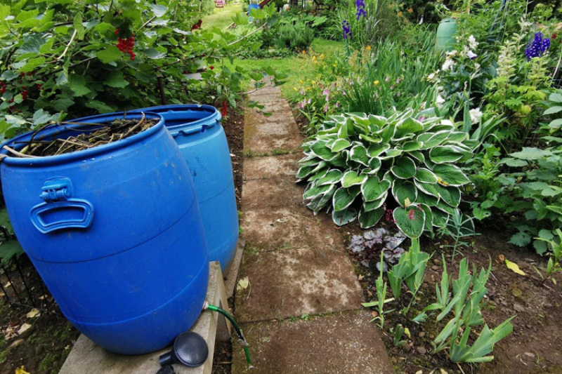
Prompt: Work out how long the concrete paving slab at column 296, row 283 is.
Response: 0.54 meters.

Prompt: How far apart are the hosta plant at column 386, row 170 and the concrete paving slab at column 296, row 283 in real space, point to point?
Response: 0.81 meters.

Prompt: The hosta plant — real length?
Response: 0.89 meters.

